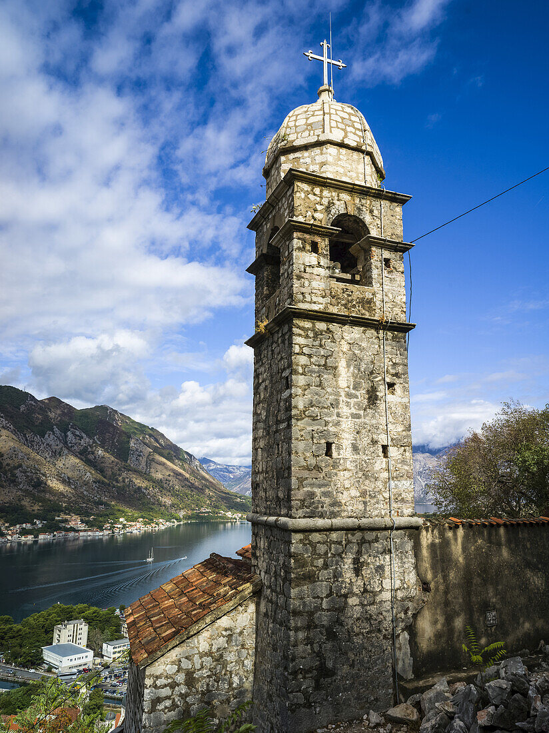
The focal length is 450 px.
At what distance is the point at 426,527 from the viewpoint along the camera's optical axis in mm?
6008

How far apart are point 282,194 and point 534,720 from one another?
272 inches

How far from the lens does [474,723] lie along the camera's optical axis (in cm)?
418

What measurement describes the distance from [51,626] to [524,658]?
57.8m

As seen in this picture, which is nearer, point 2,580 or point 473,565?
point 473,565

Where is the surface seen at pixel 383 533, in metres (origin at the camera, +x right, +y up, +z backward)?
(1.39, -2.13, -5.73)

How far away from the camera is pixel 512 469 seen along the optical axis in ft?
63.0

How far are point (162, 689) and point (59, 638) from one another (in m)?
55.4

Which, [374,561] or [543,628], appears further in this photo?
[543,628]

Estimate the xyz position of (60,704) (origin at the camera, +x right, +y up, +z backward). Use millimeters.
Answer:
(-2864, -4534, -6008)

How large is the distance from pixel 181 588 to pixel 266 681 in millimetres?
2466

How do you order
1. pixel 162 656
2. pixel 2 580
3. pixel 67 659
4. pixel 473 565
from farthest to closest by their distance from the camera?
pixel 2 580 → pixel 67 659 → pixel 473 565 → pixel 162 656

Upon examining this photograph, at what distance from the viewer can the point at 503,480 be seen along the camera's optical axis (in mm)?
19391

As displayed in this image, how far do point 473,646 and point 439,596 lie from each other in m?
0.76

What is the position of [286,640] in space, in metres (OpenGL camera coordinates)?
(0.14, -3.09, -5.07)

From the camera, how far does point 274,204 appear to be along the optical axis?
7328mm

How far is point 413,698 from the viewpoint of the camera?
5301 millimetres

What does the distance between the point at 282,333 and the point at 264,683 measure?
171 inches

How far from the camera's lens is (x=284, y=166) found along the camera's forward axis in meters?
7.29

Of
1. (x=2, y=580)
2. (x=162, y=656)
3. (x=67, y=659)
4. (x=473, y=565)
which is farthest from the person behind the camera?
(x=2, y=580)

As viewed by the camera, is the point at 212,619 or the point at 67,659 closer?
the point at 212,619

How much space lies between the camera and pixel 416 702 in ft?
17.3

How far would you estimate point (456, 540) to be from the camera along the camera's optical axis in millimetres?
6102
